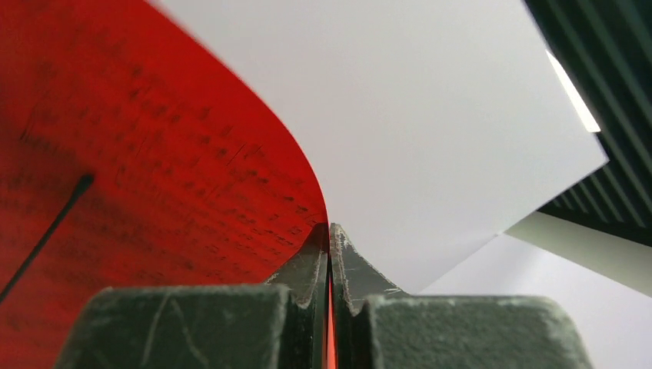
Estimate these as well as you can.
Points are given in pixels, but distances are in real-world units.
Kindly provide the distance between pixel (427, 212) and pixel (543, 71).
Answer:
0.365 m.
Roughly how far is pixel (628, 68) from pixel (632, 278) in the actual scene?
Answer:
1.115 m.
Tell me the distance from the camera to pixel (493, 338).
Answer:
0.031 m.
What's the depth to pixel (427, 212)?
Answer:
0.714 m.
Range to pixel (628, 68)?
Answer:
1.706 m.
